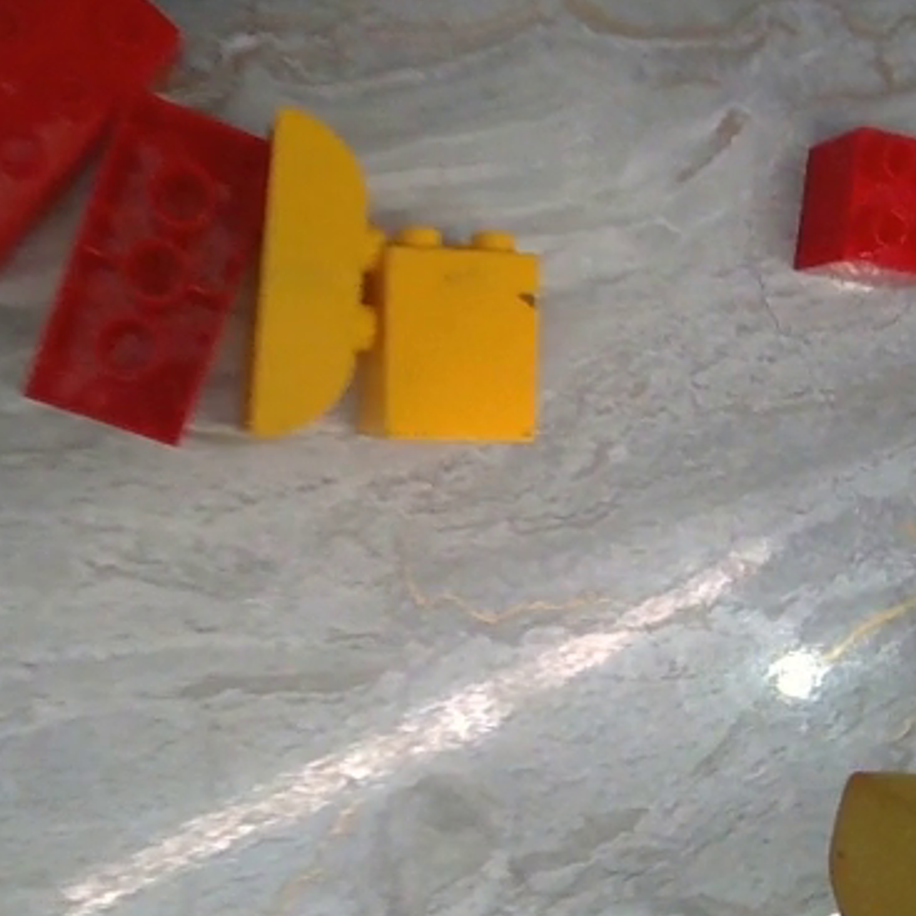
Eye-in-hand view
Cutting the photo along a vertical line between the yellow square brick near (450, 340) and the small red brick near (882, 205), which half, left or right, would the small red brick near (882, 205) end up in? right
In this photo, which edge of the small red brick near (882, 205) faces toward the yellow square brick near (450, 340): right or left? left
